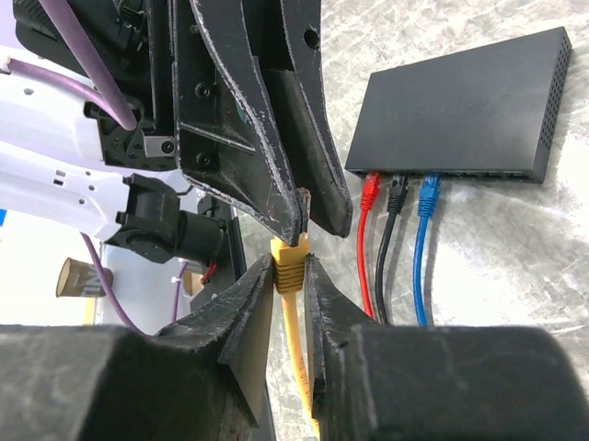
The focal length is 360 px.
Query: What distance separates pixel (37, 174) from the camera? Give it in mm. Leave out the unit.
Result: 337
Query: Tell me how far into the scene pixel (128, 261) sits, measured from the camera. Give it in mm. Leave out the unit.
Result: 782
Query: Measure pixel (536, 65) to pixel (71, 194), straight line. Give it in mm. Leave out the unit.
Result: 409
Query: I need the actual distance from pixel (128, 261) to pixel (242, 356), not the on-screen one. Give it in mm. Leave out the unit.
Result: 789
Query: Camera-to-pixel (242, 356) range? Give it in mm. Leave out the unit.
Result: 84
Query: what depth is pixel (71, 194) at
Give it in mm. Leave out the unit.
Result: 356
